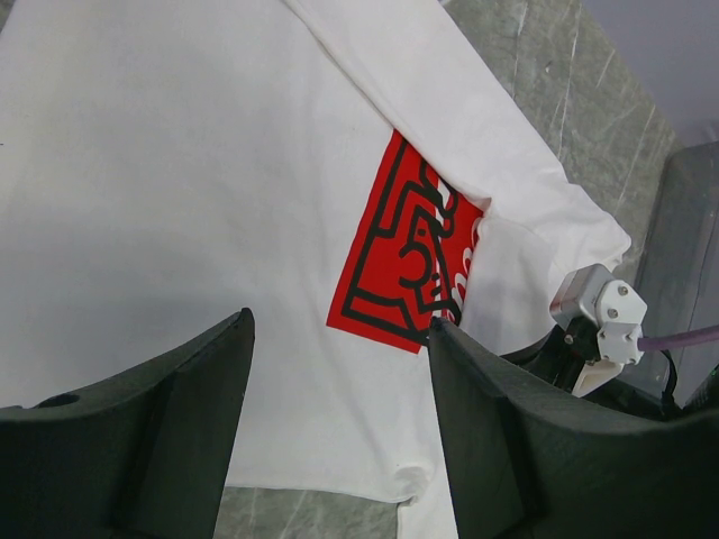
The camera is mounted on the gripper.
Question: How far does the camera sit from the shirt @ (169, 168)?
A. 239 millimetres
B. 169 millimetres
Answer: A. 239 millimetres

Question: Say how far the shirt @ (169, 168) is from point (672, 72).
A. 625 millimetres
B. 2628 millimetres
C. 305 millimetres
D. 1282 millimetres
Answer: A. 625 millimetres

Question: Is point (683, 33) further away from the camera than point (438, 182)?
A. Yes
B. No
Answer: A. Yes

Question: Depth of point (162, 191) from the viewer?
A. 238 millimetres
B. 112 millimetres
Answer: A. 238 millimetres

